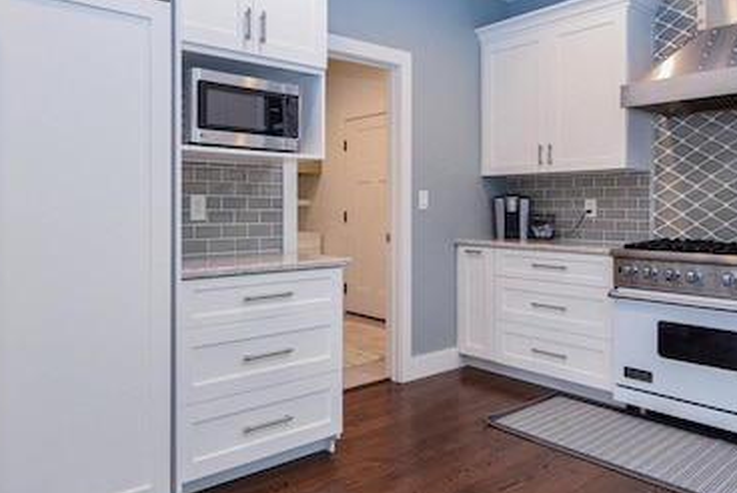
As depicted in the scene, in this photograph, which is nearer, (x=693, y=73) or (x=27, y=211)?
(x=27, y=211)

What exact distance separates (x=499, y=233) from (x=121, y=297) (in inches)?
117

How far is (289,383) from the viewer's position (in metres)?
2.52

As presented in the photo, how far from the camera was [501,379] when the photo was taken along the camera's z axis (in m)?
3.98

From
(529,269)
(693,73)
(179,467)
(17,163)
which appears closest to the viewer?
(17,163)

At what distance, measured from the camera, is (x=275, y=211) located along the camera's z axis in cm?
304

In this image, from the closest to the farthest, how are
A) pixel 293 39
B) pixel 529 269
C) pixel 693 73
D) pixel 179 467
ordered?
pixel 179 467, pixel 293 39, pixel 693 73, pixel 529 269

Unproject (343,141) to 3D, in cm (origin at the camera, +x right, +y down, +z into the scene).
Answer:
(-27, -110, 596)

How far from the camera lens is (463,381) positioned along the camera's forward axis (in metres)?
3.91

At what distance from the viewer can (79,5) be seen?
176cm

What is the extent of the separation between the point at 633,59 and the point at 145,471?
3.42 meters

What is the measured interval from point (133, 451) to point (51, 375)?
0.41 m

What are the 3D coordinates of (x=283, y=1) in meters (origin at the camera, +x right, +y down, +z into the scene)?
(-0.39, -1.12, 2.56)

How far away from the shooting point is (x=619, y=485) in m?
2.55

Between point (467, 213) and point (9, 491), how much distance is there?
127 inches

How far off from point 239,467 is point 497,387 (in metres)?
1.90

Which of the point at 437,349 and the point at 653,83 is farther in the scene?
the point at 437,349

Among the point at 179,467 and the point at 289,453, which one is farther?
the point at 289,453

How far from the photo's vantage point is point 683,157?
367 centimetres

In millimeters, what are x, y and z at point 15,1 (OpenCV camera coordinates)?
(-1069, -741, 1644)

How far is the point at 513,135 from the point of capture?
409 centimetres

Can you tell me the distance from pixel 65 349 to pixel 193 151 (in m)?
0.91

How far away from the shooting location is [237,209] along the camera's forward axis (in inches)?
114
